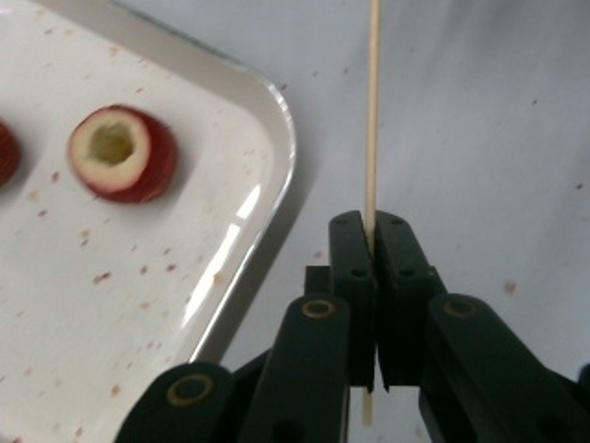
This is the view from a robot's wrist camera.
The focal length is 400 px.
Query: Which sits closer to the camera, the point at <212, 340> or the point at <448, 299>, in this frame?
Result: Closer: the point at <448, 299>
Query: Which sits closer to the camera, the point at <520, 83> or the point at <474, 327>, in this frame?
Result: Closer: the point at <474, 327>
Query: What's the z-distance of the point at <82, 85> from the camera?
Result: Maybe 14.7 cm.
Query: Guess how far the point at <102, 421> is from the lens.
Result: Roughly 13.5 cm from the viewpoint.
